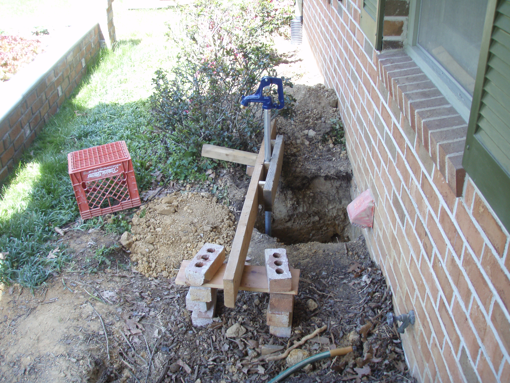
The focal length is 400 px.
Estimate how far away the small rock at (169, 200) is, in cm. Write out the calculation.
Opposite edges: (161, 200), (176, 199)
Actual size: about 14.1 cm
Size in pixels = sqrt((176 - 161)^2 + (200 - 199)^2) = 15 px
Distance from the camera = focal length * actual size / size in pixels = 400 * 14.1 / 15 = 376.0 cm
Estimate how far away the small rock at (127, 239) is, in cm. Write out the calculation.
Opposite edges: (131, 234), (122, 245)
Actual size: about 11.5 cm
Size in pixels = sqrt((131 - 122)^2 + (245 - 234)^2) = 14 px
Distance from the camera = focal length * actual size / size in pixels = 400 * 11.5 / 14 = 328.6 cm
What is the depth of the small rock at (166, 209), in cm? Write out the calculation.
Opposite edges: (156, 210), (175, 210)
Actual size: about 16.5 cm
Size in pixels = 175 - 156 = 19 px
Distance from the camera = focal length * actual size / size in pixels = 400 * 16.5 / 19 = 347.4 cm
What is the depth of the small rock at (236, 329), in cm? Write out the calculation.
Opposite edges: (226, 331), (246, 331)
Actual size: about 12.3 cm
Size in pixels = 246 - 226 = 20 px
Distance from the camera = focal length * actual size / size in pixels = 400 * 12.3 / 20 = 246.0 cm
